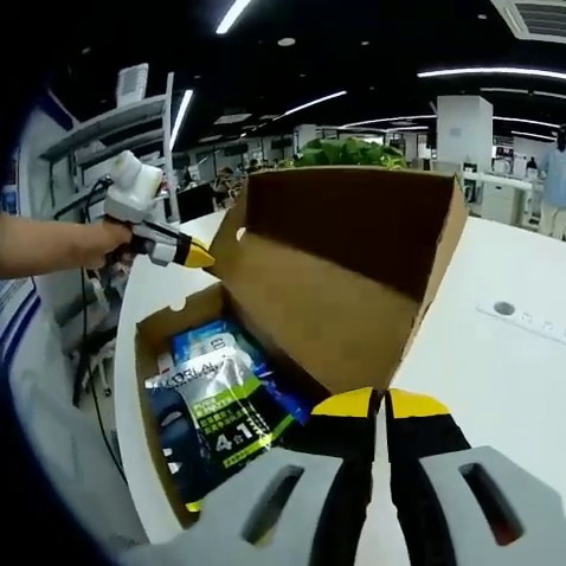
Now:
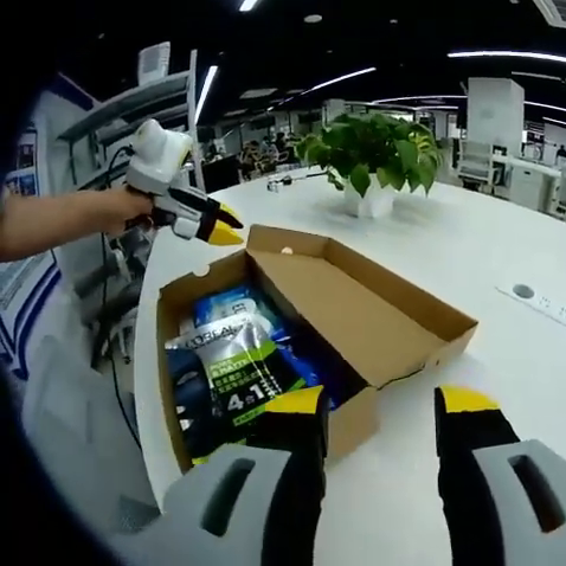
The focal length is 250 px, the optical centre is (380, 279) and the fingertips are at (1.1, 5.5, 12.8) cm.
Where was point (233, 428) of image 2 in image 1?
[224, 469]
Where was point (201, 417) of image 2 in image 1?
[190, 459]
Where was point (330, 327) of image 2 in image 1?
[313, 360]
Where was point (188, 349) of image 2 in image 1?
[170, 388]
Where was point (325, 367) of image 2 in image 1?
[309, 402]
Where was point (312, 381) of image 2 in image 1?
[298, 417]
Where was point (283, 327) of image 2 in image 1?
[264, 361]
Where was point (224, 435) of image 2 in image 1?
[216, 477]
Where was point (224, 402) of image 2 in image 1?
[212, 443]
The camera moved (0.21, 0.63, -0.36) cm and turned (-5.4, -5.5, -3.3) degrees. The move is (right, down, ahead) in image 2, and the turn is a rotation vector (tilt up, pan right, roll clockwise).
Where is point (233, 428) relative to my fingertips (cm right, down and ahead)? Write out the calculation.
Same point in image 1: (224, 469)
Lens distortion: too large to triangulate
Depth by eye ≈ 14.1 cm
Right of the camera ≈ -11.1 cm
Down from the camera ≈ 11.3 cm
Offset = (right, down, depth) - fingertips = (-11.1, 11.3, 14.1) - (1.1, 5.5, 12.8) = (-12.2, 5.8, 1.3) cm
Between the fingers? no
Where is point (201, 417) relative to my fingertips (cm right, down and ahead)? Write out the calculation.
Same point in image 1: (190, 459)
Lens distortion: too large to triangulate
Depth by eye ≈ 13.8 cm
Right of the camera ≈ -14.1 cm
Down from the camera ≈ 10.9 cm
Offset = (right, down, depth) - fingertips = (-14.1, 10.9, 13.8) - (1.1, 5.5, 12.8) = (-15.2, 5.4, 1.0) cm
Between the fingers? no
